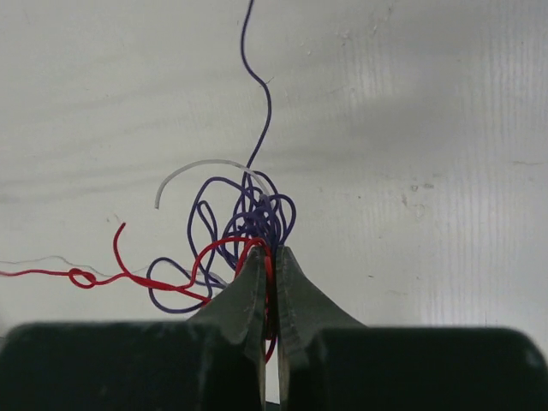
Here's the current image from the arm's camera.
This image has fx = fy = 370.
What's the depth to point (331,203) in inches?

11.6 in

Any idea how far point (471,172) is from point (408,317) in inches?

5.3 in

Kindly provide the distance between point (331,203) and point (318,134). Answer in inches.

2.2 in

